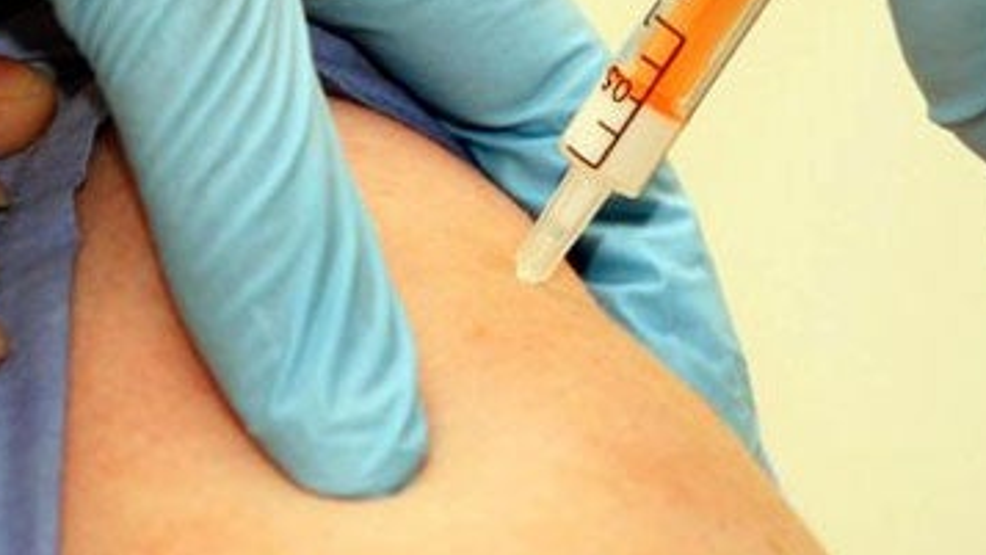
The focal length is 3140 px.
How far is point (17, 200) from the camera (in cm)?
30.2
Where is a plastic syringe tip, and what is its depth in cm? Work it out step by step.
Pixel: (559, 225)
Opposite edges: (520, 280), (592, 175)
Apparent span = sqrt((592 - 520)**2 + (280 - 175)**2) = 127 px
Actual span ~ 1.2 cm
Distance from the camera = focal length * actual span / apparent span = 3140 * 1.2 / 127 = 29.7 cm
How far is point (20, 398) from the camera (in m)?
0.280
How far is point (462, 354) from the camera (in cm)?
29.6
